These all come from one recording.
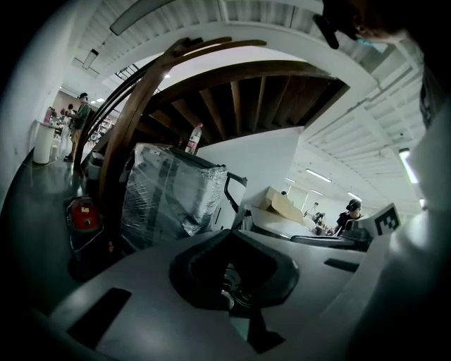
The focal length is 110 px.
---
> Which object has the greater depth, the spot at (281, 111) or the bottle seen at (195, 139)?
spot at (281, 111)
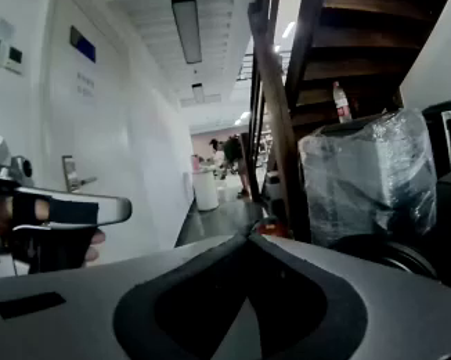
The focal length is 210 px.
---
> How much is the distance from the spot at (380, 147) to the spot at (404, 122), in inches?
7.2
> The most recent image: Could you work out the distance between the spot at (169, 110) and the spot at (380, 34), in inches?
131.8
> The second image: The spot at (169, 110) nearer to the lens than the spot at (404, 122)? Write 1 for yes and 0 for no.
0
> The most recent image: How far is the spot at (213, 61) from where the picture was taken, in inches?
124.0
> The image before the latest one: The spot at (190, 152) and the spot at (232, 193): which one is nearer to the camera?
spot at (190, 152)
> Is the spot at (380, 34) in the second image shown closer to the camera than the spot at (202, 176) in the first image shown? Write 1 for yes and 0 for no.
0
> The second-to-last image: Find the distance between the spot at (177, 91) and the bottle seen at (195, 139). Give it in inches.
20.5
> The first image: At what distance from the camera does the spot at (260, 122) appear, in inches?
63.8
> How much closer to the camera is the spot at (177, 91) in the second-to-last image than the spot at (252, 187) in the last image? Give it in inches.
120.1
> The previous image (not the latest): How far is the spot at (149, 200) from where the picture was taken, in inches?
21.8
